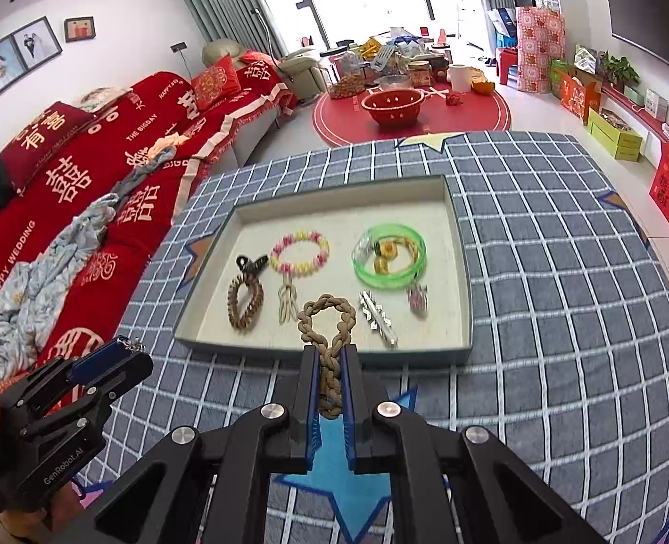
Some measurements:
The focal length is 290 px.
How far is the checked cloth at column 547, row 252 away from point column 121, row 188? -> Approximately 154.8 cm.
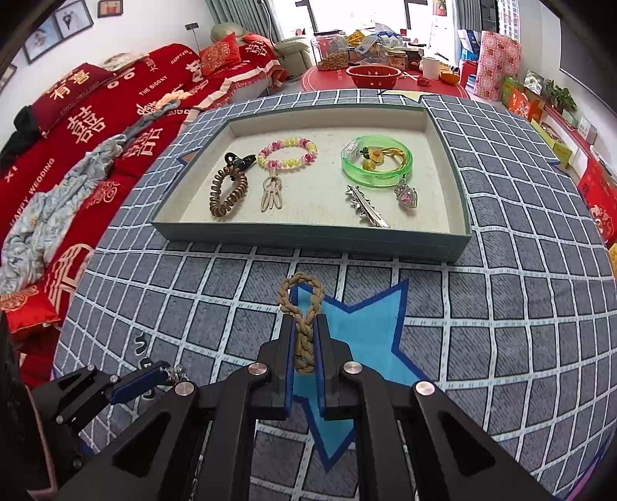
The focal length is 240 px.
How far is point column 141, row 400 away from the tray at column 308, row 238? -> Approximately 20.7 cm.
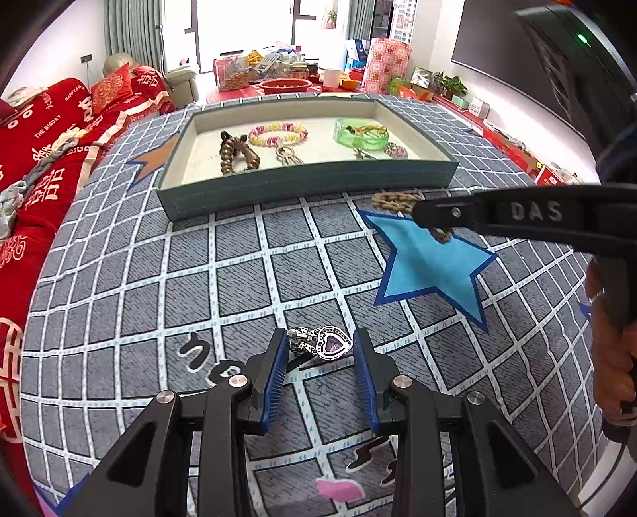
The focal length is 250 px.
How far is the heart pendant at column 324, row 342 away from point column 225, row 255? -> Approximately 9.4 cm.
